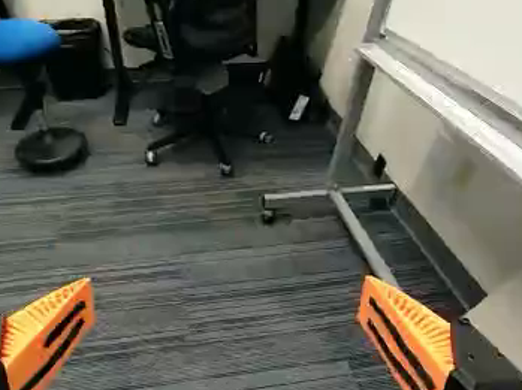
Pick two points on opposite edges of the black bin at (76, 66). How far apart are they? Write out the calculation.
True span ≈ 45.5 cm
Opposite edges: (72, 18), (79, 98)
Span in the image = √((79 − 72)² + (98 − 18)²) = 80 px
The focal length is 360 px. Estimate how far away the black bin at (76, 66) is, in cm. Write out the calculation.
Depth = focal length × true span / span in the image = 360 × 45.5 / 80 = 204.8 cm
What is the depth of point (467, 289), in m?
1.117
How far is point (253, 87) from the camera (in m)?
2.406
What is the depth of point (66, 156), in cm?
162.5
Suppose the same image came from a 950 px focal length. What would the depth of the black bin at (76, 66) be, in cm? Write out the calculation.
Depth = focal length × true span / span in the image = 950 × 45.5 / 80 = 540.3 cm
